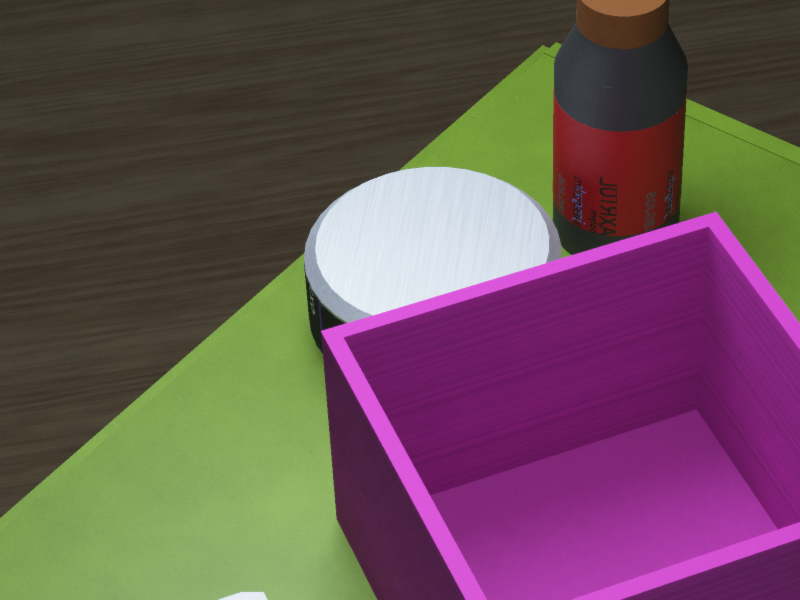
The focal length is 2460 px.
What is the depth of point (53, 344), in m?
2.418
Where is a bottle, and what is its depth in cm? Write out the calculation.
Pixel: (617, 124)
Edges: (553, 127), (684, 127)
Apparent size = 684 - 553 = 131 px
Actual size: about 4.4 cm
Depth = focal length * actual size / apparent size = 2460 * 4.4 / 131 = 82.6 cm
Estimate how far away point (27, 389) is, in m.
2.375
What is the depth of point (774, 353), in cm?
72.0
